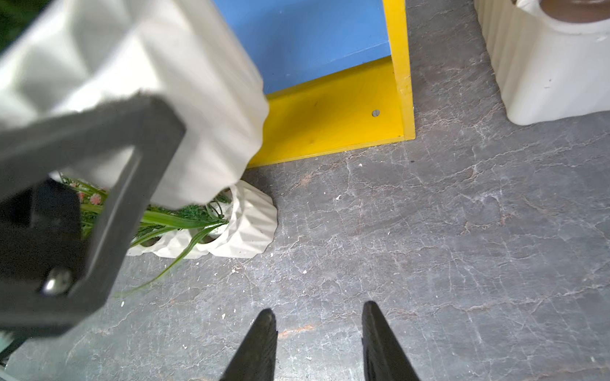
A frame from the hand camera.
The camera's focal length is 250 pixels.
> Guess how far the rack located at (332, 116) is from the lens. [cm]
33.3 centimeters
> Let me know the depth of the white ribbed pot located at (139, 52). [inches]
3.0 inches
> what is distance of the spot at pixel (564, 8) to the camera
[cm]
13.1 centimeters
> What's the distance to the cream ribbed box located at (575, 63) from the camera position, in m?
0.158 meters
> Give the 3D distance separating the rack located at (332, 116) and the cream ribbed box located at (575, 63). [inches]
8.9 inches
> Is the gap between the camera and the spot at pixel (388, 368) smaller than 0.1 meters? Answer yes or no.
Yes
